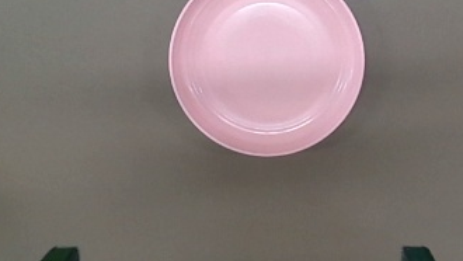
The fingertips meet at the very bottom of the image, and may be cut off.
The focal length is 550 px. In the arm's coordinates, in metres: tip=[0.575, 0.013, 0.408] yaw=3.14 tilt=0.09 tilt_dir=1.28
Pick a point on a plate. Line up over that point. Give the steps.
Plate: at (267, 58)
Where the gripper would land: (277, 42)
Offset right in the image: about -0.011 m
Offset up in the image: about -0.016 m
Image right, in the arm's axes = (cos(yaw), sin(yaw)) = (cos(3.14), sin(3.14)) = (-1.000, 0.002)
Image up, in the arm's axes = (-sin(yaw), cos(yaw)) = (-0.002, -1.000)
Move = offset right * image right + offset up * image up = -0.011 * (-1.000, 0.002) + (-0.016) * (-0.002, -1.000) = (0.011, 0.016) m
Goal = tip + move = (0.575, 0.013) + (0.011, 0.016) = (0.586, 0.029) m
Distance to move = sqrt(0.011^2 + 0.016^2) = 0.019 m
Already lined up (within 0.02 m)? 0.019 < 0.02, so yes
